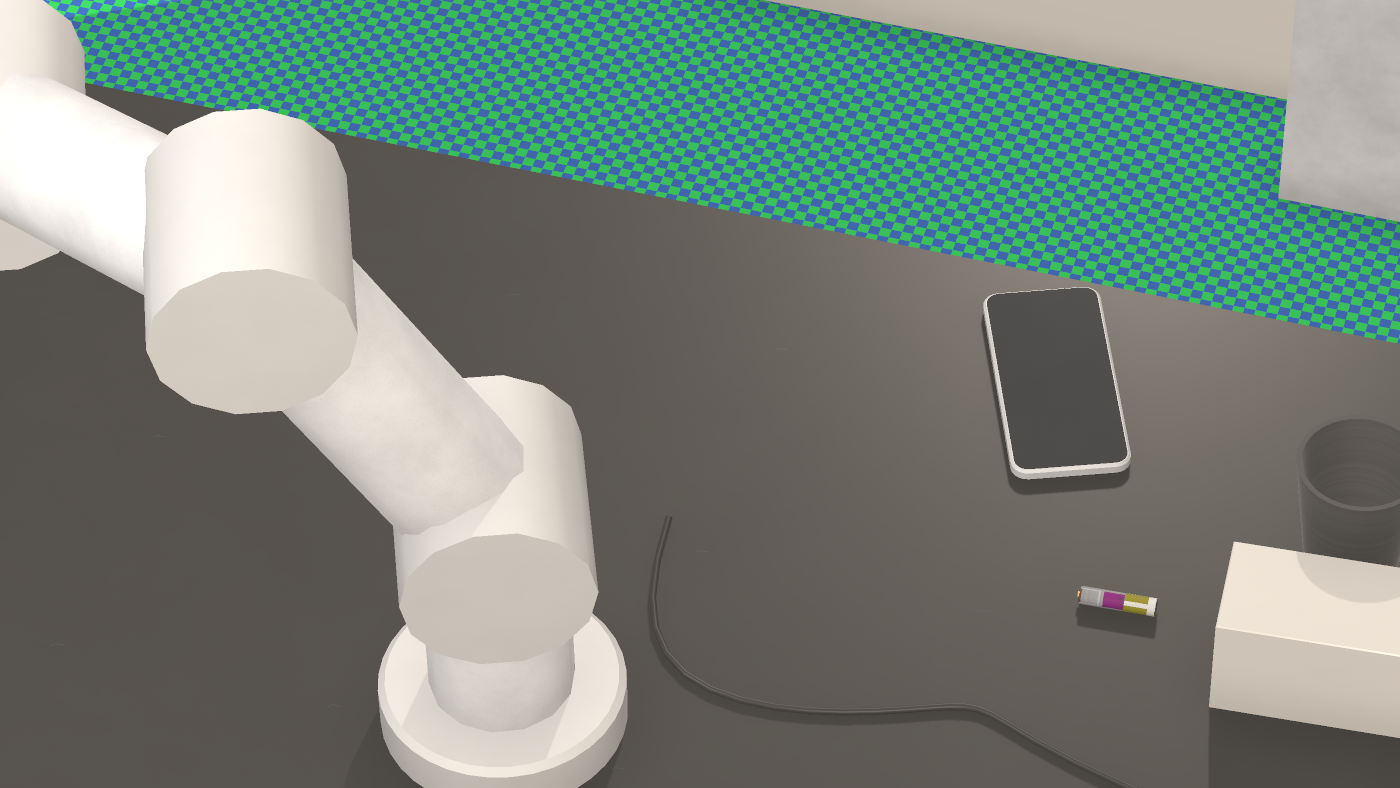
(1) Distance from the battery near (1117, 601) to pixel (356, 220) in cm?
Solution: About 55 centimeters
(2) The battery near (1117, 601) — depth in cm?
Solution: About 307 centimeters
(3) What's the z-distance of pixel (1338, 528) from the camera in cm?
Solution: About 301 centimeters
